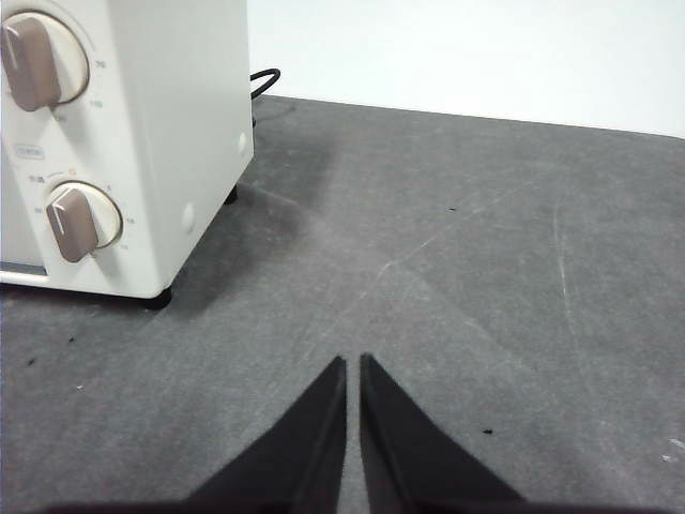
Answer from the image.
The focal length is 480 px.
distance from camera to the surface at <278, 316> (mm): 306
straight-line distance the surface at <457, 371> to the surface at <142, 364> (mm): 176
camera-to-surface at <653, 245> distance (mm): 413
Euclidean the surface at <463, 233>–the surface at <278, 316> (mm): 183
the surface at <113, 31> depth (mm): 194
true distance the surface at <653, 245> to the surface at <113, 31> (mm): 423
